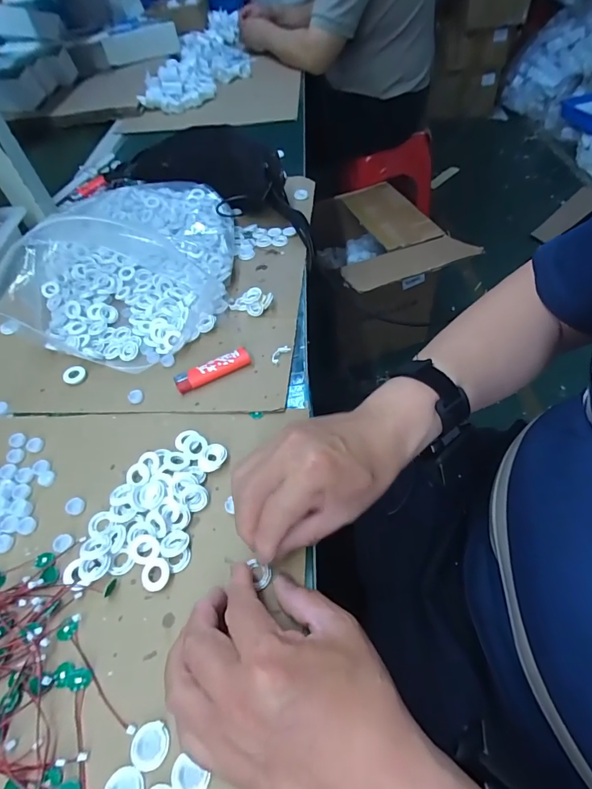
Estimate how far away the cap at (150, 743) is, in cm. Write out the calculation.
Edges: (150, 721), (149, 772)
Physical span ~ 3.1 cm
Span in pixels = sqrt((150 - 149)**2 + (772 - 721)**2) = 51 px
Focal length ~ 410 px
Depth = focal length * physical span / span in pixels = 410 * 3.1 / 51 = 24.9 cm
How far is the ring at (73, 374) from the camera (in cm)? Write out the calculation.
Edges: (62, 375), (86, 375)
Physical span ~ 2.7 cm
Span in pixels = 86 - 62 = 24 px
Depth = focal length * physical span / span in pixels = 410 * 2.7 / 24 = 46.1 cm
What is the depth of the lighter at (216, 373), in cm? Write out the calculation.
Edges: (176, 386), (249, 354)
Physical span ~ 8.5 cm
Span in pixels = sqrt((249 - 176)**2 + (386 - 354)**2) = 80 px
Depth = focal length * physical span / span in pixels = 410 * 8.5 / 80 = 43.6 cm
